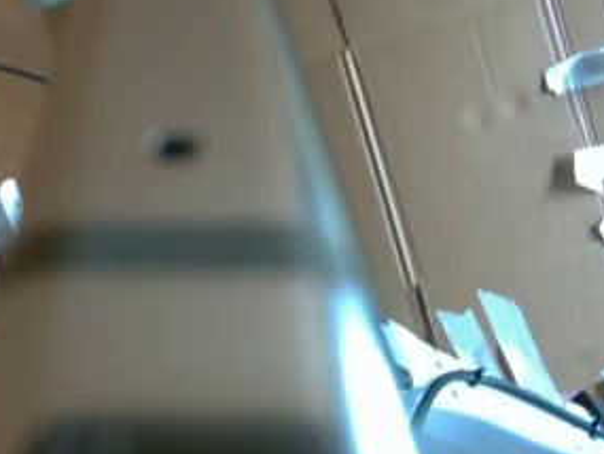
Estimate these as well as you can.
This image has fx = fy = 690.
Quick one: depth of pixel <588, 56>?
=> 112.4 centimetres
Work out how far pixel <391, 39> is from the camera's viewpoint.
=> 110.5 centimetres
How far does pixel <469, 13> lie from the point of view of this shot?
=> 110.8 centimetres
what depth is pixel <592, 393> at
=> 118.1 centimetres
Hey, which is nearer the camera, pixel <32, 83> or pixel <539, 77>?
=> pixel <32, 83>
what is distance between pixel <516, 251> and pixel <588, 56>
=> 31.3 centimetres
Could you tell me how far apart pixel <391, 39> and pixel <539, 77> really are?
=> 23.1 centimetres
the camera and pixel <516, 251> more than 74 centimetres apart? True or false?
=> true
